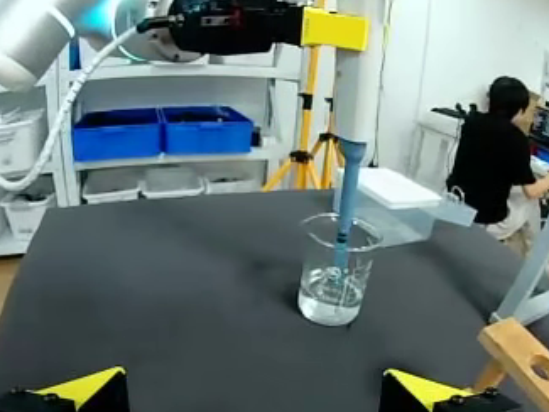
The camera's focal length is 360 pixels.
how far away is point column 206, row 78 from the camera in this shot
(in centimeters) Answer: about 206.6 cm
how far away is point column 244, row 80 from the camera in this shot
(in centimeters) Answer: about 214.4 cm
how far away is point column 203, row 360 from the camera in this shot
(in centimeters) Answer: about 24.6 cm
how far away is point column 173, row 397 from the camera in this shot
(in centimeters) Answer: about 20.9 cm
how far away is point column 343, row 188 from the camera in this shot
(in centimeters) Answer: about 26.9 cm
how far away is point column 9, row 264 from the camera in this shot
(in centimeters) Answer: about 154.4 cm
